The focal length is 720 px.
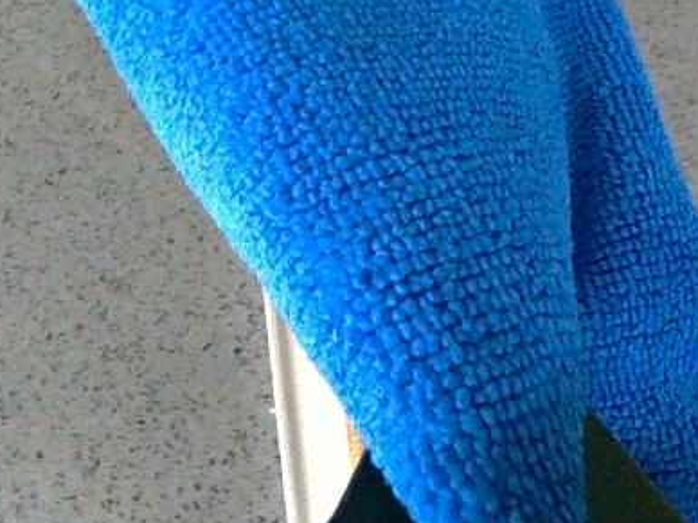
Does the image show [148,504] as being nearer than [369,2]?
No

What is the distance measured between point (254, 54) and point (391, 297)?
0.033m

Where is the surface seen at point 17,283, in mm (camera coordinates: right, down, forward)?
(-121, 7, 273)

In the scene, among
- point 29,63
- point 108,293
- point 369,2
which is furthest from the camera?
point 29,63

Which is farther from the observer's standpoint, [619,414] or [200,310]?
[200,310]

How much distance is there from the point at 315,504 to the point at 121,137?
157 mm

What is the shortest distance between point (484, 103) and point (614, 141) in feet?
0.129

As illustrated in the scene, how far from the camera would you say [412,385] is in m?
0.067

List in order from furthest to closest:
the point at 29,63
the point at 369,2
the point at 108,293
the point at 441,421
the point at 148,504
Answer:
the point at 29,63 → the point at 108,293 → the point at 148,504 → the point at 369,2 → the point at 441,421

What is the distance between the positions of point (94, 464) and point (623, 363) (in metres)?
0.200

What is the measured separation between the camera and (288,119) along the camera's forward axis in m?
0.077

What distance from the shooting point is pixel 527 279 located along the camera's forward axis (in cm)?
7.3

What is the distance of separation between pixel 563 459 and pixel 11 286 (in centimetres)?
25.0

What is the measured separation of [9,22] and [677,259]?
0.295 m

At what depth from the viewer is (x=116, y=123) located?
0.289m

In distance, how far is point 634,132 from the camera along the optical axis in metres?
0.114

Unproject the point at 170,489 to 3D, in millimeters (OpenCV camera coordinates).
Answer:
(-59, 75, 248)

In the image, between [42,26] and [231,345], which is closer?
[231,345]

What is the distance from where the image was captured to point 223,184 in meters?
0.080

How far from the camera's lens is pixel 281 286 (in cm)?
7.5

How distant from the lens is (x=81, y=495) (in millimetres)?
251

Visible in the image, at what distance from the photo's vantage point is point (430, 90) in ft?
0.269

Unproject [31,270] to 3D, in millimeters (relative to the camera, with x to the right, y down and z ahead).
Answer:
(-117, 3, 274)
